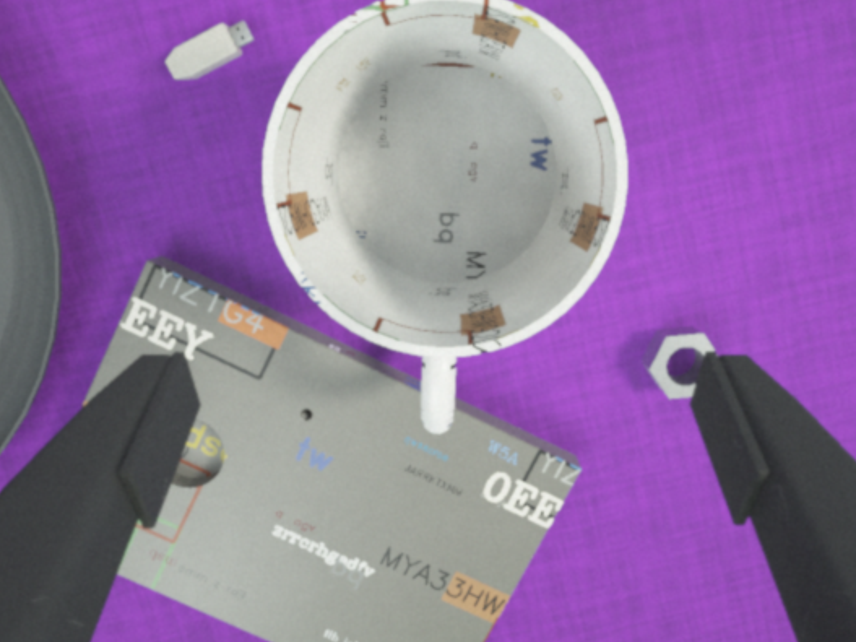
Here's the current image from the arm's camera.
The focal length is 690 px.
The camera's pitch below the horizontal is 77°.
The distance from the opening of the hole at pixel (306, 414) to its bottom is 9 mm.
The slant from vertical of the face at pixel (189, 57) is 89°.
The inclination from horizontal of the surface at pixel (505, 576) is 0°.
